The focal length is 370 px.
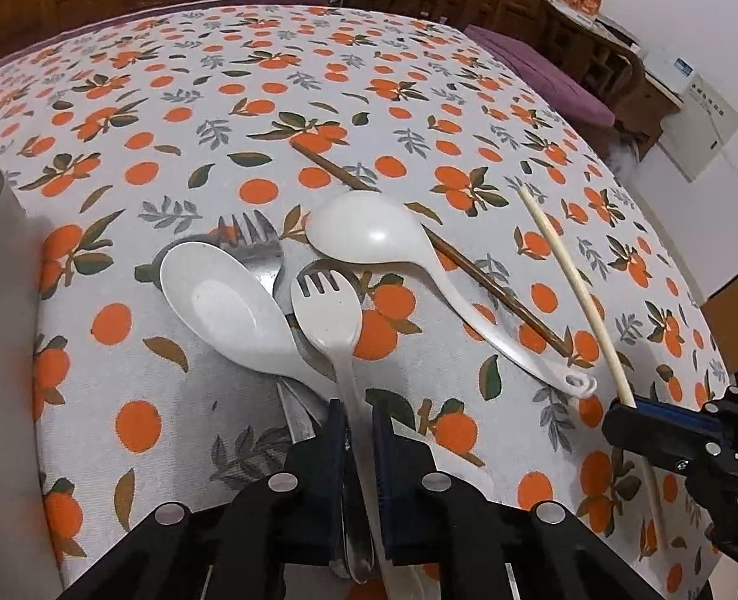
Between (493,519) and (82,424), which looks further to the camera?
(82,424)

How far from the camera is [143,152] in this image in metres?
0.194

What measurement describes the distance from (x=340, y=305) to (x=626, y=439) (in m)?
0.133

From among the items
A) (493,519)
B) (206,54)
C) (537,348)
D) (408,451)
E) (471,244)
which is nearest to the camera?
(493,519)

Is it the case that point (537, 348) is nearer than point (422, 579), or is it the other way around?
point (422, 579)

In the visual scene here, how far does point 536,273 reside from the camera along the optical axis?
21.3cm

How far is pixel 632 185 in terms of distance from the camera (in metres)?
1.356

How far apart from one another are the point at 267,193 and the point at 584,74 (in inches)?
52.00

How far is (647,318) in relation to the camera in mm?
228

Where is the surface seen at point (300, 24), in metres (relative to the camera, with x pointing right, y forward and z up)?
(-0.083, 0.368, 0.353)

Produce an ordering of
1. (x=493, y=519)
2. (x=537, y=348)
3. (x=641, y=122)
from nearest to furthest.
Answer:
(x=493, y=519)
(x=537, y=348)
(x=641, y=122)

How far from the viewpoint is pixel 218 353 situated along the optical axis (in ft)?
0.469

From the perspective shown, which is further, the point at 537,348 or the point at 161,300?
the point at 537,348

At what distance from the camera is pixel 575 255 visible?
0.774 feet

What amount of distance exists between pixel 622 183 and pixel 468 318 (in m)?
1.697

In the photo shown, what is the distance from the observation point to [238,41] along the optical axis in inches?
12.27

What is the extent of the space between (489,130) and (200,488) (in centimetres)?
34.2

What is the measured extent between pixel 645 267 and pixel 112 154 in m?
0.432

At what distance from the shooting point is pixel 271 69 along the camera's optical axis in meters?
0.279

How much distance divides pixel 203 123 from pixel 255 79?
8.1 centimetres

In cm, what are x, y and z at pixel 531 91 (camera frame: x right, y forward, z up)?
(22.6, 41.8, 29.3)

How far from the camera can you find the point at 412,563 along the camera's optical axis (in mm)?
64

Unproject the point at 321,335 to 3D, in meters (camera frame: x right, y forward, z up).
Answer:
(-0.019, 0.145, -0.014)
